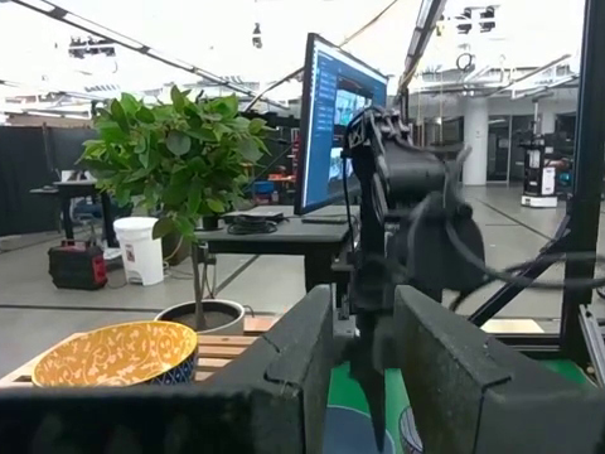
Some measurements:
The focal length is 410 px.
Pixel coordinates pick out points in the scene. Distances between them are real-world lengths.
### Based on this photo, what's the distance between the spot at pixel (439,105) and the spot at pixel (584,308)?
Approximately 194.0 inches.

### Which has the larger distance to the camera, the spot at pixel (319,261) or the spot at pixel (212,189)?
The spot at pixel (319,261).

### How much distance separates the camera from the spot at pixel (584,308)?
Approximately 26.7 inches.

